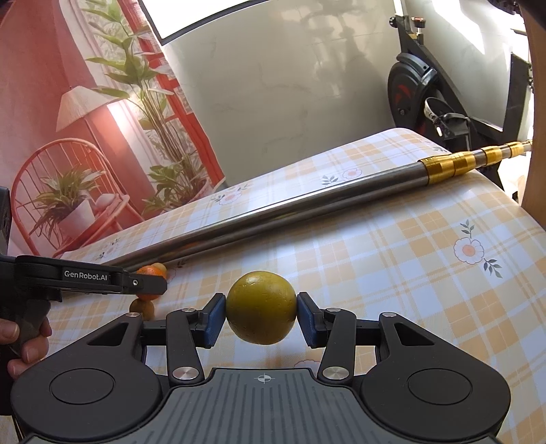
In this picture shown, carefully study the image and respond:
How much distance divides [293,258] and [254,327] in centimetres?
12.6

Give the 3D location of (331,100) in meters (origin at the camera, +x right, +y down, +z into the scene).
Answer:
(0.357, -0.712, 1.131)

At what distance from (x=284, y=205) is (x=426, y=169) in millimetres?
162

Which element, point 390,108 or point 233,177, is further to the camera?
point 233,177

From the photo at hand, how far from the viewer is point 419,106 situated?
0.727 meters

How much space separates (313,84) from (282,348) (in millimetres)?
1270

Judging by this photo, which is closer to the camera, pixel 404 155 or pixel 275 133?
pixel 404 155

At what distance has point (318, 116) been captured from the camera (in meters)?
1.188

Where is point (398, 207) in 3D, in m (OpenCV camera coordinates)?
(0.139, -0.033, 0.233)

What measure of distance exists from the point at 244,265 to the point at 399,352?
20.8cm

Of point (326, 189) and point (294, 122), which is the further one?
point (294, 122)

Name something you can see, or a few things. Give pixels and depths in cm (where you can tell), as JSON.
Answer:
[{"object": "yellow-green fruit", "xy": [260, 313], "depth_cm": 12.0}, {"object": "brown fruit", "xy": [141, 306], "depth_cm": 24.1}, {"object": "orange", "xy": [149, 272]}]

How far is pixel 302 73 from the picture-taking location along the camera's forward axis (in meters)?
1.052

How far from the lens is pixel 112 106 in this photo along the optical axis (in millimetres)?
731

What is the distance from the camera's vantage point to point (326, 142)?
4.173 ft

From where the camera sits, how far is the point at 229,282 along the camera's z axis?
25.0 cm

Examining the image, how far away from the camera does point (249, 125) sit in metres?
1.214

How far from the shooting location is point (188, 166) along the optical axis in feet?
3.480
